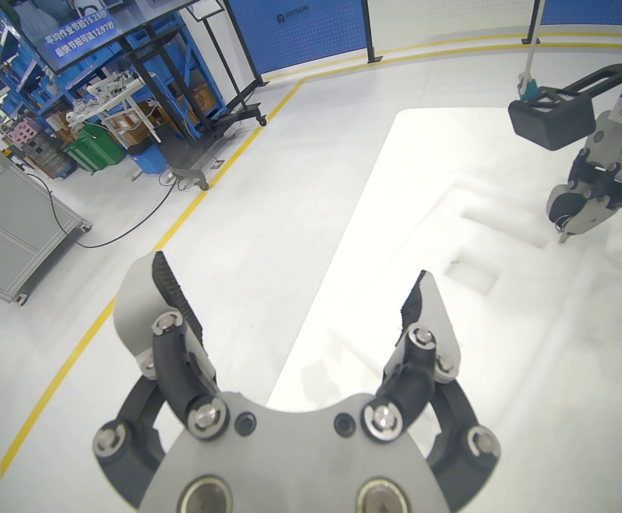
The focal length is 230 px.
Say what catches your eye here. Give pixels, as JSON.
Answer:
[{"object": "small metal ring", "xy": [456, 263]}]

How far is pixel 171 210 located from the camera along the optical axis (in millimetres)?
1892

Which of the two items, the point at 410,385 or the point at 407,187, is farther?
the point at 407,187

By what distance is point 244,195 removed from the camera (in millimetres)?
1670

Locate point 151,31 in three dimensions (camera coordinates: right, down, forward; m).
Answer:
(-1.043, -1.639, 1.512)

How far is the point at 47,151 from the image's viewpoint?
3745 millimetres

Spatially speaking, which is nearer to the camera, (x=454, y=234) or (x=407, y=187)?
(x=454, y=234)

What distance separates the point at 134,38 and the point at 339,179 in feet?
6.261

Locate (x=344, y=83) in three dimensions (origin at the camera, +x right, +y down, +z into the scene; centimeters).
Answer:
(48.0, -181.7, 230.9)

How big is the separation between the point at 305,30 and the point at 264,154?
1.826 metres

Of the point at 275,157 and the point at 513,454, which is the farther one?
the point at 275,157

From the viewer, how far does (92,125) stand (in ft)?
9.341

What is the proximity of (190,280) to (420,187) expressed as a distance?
128.0cm

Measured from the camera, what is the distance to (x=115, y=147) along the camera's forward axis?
3.187 meters

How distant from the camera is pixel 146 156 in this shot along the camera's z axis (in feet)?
7.728

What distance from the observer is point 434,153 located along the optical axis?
1.451 ft

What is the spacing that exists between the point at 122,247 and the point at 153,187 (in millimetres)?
806

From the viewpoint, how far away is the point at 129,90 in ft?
5.787
